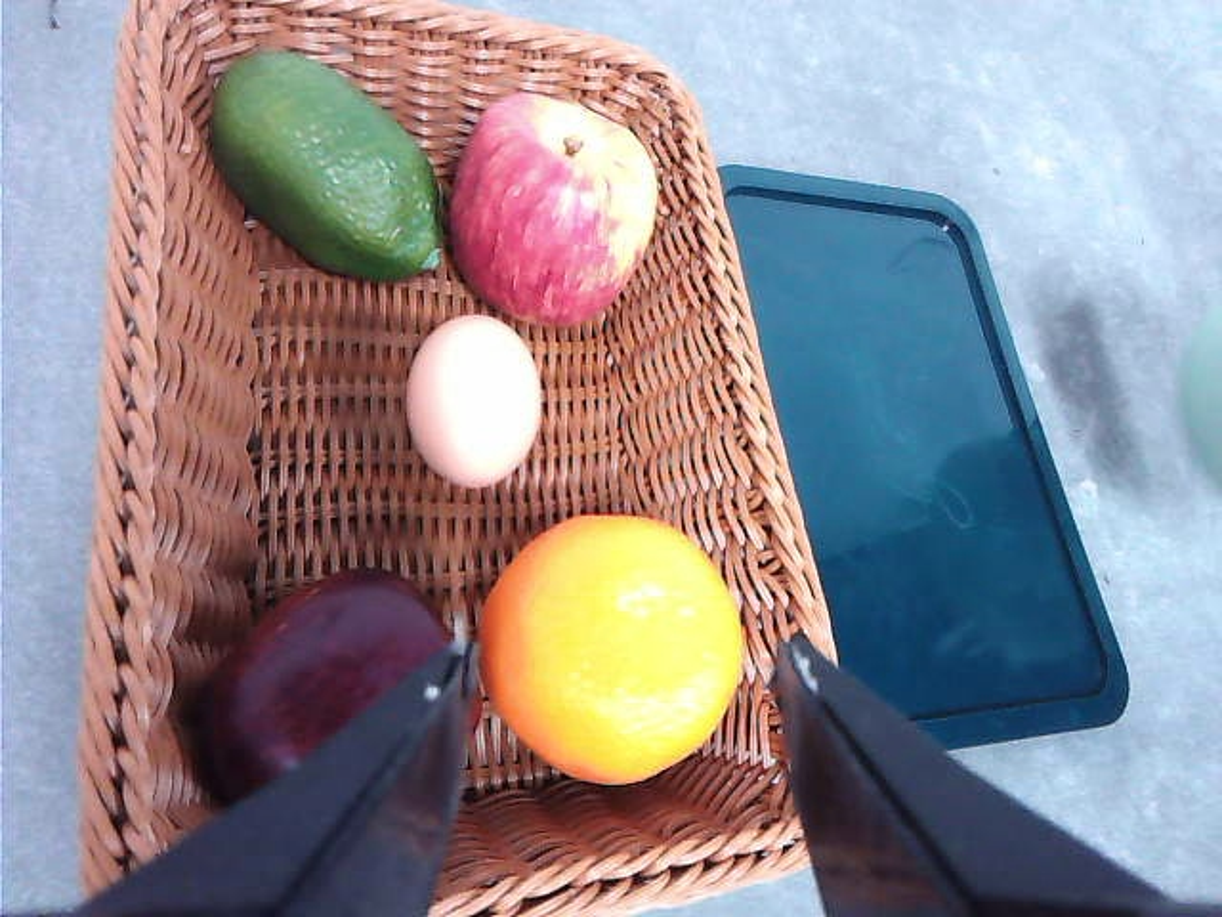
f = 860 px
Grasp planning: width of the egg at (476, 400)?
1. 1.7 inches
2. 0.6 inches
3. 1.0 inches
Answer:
1. 1.7 inches
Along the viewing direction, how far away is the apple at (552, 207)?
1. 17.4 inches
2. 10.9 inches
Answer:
2. 10.9 inches
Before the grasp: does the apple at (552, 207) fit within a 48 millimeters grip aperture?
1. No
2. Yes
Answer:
1. No
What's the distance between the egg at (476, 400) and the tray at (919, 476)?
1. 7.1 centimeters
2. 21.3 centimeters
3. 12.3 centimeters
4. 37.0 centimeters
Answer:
2. 21.3 centimeters
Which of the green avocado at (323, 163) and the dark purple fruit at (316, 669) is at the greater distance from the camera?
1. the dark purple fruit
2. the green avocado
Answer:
2. the green avocado
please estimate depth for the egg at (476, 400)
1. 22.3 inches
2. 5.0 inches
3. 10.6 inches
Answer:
3. 10.6 inches
